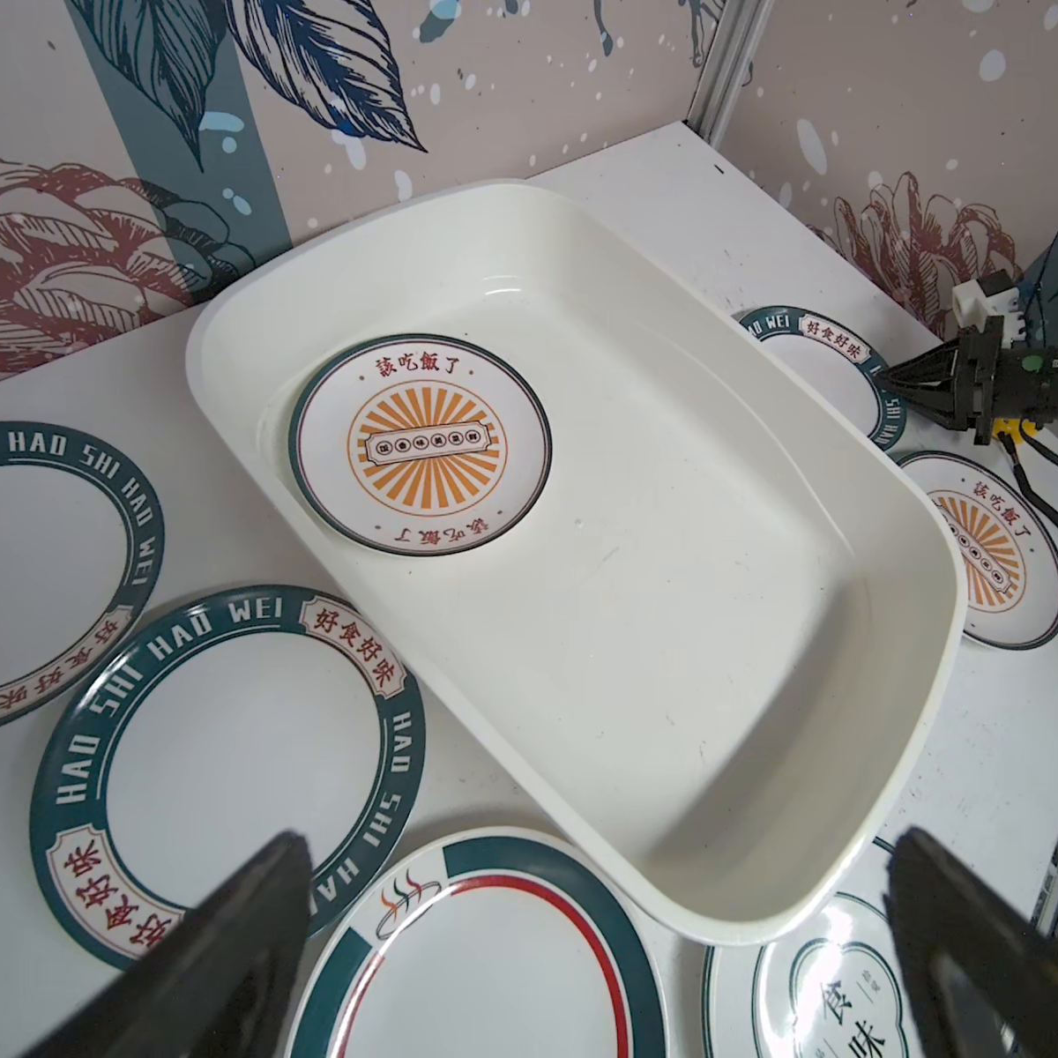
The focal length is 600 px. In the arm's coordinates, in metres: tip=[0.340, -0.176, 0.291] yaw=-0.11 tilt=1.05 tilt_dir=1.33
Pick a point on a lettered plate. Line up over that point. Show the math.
Lettered plate: at (246, 725)
Spot straight below the gripper: (483, 902)
Gap right in the image ≈ -0.137 m
Gap up in the image ≈ 0.078 m
Image right, in the arm's axes = (cos(yaw), sin(yaw)) = (cos(-0.11), sin(-0.11)) = (0.994, -0.110)
Image up, in the arm's axes = (-sin(yaw), cos(yaw)) = (0.110, 0.994)
Move = gap right × image right + gap up × image up = -0.137 × (0.994, -0.110) + 0.078 × (0.110, 0.994) = (-0.128, 0.093) m
New position = tip + move = (0.340, -0.176) + (-0.128, 0.093) = (0.212, -0.083) m
Length of the move = √((-0.128)² + 0.093²) = 0.158 m
Already lined up (within 0.02 m)? 0.158 ≥ 0.02, so no
